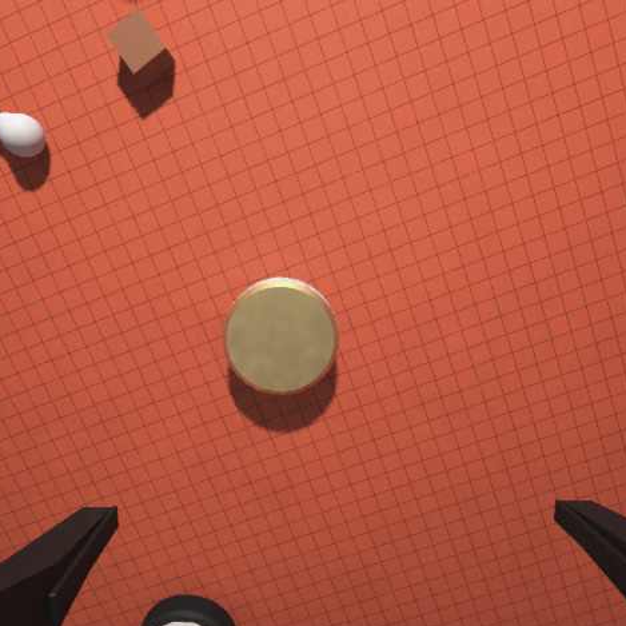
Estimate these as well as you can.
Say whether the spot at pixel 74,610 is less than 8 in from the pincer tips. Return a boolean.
False
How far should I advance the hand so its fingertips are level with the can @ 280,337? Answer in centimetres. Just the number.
21.6
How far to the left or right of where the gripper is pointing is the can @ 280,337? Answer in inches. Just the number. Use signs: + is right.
-0.6
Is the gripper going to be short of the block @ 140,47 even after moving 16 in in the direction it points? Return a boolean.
False
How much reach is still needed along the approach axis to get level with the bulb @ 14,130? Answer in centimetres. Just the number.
22.0
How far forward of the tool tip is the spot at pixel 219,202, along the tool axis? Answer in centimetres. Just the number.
24.7
